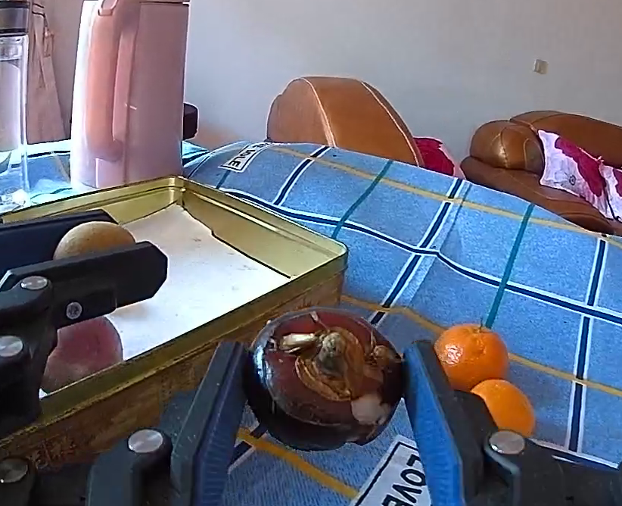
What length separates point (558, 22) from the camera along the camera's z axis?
2377 millimetres

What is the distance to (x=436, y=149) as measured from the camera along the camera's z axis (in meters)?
2.045

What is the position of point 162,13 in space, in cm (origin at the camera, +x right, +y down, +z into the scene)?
(-15.4, -24.3, 41.3)

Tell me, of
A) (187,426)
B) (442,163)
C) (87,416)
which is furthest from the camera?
(442,163)

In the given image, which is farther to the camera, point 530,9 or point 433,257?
point 530,9

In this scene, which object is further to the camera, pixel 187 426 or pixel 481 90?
pixel 481 90

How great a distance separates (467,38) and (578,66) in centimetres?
84.9

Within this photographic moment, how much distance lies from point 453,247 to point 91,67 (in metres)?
0.364

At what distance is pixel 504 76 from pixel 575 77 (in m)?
0.561

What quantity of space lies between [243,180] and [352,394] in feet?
1.334

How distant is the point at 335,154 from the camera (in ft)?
1.649

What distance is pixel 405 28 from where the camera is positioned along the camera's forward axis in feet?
7.716

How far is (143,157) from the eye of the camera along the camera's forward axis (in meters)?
0.471

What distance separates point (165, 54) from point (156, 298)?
27.7 cm

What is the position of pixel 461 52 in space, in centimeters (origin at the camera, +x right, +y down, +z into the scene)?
(88.1, -116.4, 243.7)

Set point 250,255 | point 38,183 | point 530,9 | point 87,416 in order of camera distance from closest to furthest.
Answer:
point 87,416 → point 250,255 → point 38,183 → point 530,9

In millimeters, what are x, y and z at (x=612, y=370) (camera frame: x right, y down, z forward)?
(218, 88, 279)

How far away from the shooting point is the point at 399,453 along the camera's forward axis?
0.704 feet

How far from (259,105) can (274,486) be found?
247.6cm

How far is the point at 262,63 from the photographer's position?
2.371m

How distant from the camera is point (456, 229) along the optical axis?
16.18 inches

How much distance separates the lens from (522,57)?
8.095ft

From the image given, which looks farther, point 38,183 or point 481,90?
point 481,90
